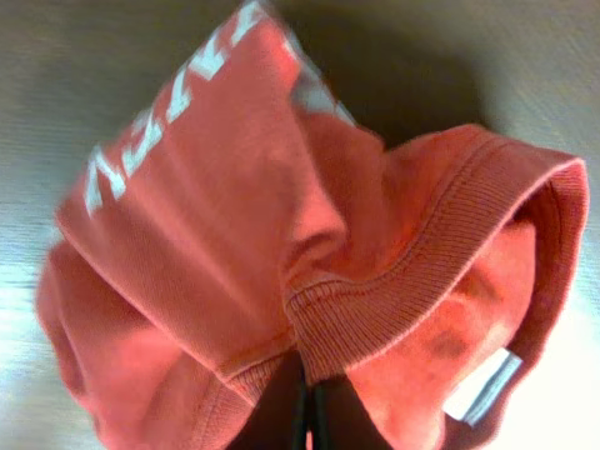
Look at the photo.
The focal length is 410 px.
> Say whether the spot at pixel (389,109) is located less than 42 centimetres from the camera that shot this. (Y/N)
Y
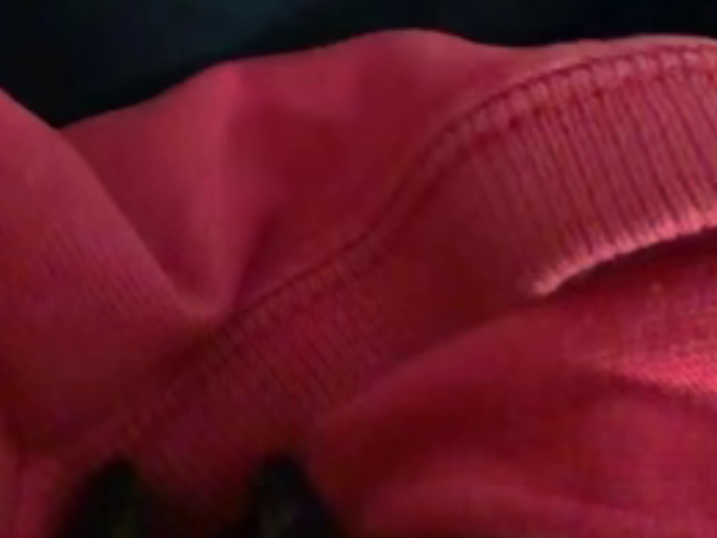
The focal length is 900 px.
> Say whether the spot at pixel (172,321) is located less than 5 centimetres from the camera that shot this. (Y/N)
N
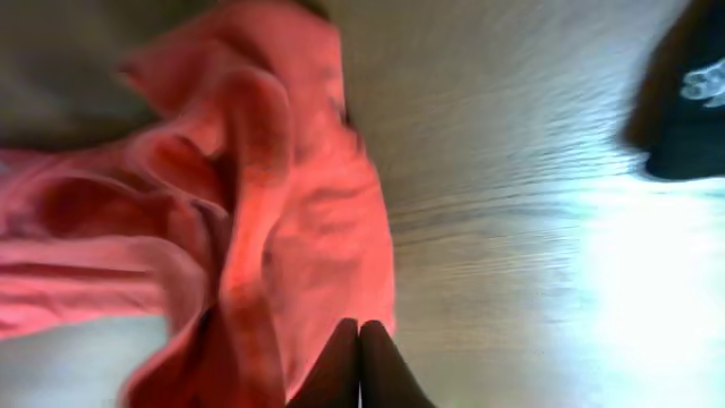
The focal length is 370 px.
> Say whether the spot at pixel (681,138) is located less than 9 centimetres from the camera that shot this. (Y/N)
N
